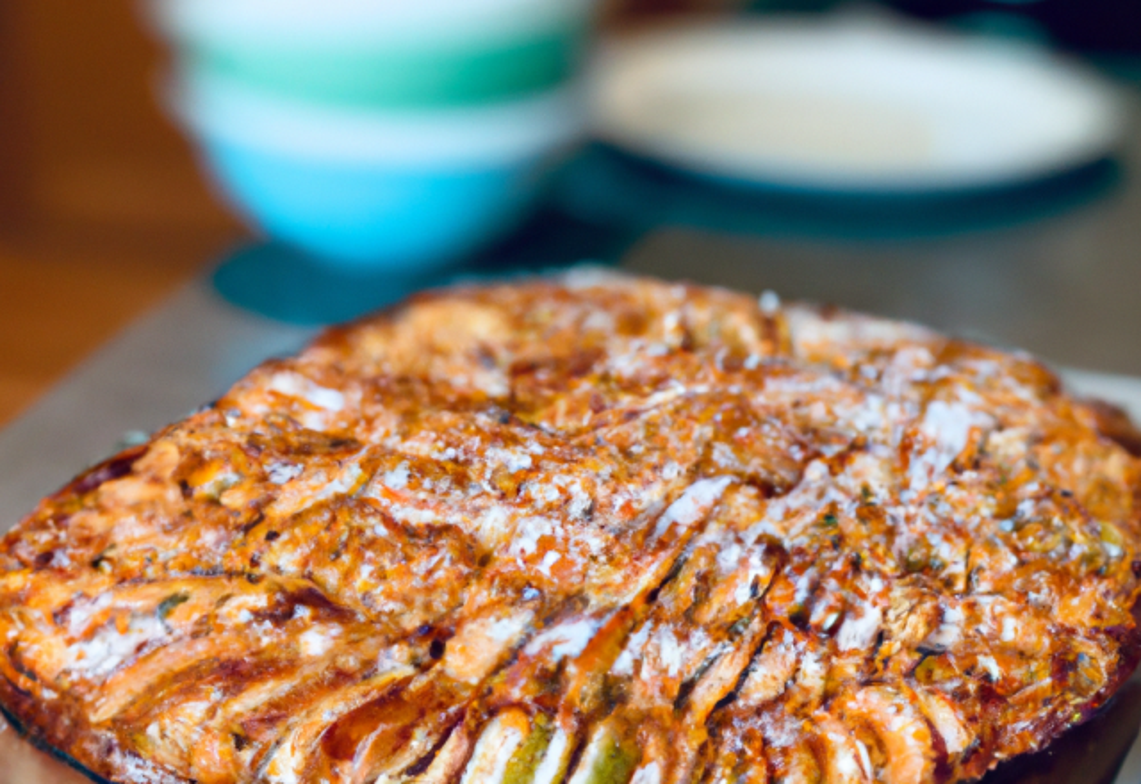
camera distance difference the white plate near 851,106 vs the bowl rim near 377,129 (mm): 205
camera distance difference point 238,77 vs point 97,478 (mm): 202
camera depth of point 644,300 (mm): 493
